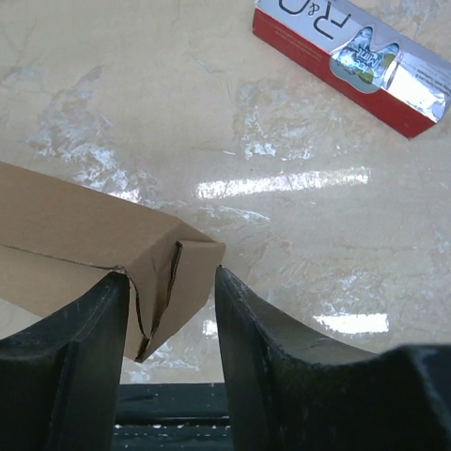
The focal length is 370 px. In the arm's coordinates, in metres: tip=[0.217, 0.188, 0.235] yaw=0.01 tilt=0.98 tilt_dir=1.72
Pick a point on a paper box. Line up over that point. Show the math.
Paper box: at (398, 80)
Going straight down, the gripper lands at: (220, 269)
Error right in the image ≈ 0.155 m
Error up in the image ≈ 0.155 m
Image right, in the arm's axes = (cos(yaw), sin(yaw)) = (cos(0.01), sin(0.01)) = (1.000, 0.010)
Image up, in the arm's axes = (-sin(yaw), cos(yaw)) = (-0.010, 1.000)
Move = error right * image right + error up * image up = 0.155 * (1.000, 0.010) + 0.155 * (-0.010, 1.000) = (0.153, 0.157) m
Goal = tip + move = (0.217, 0.188) + (0.153, 0.157) = (0.370, 0.345) m
Length of the move = sqrt(0.153^2 + 0.157^2) = 0.219 m
Lined up to begin with (within 0.02 m)? 0.219 >= 0.02, so no
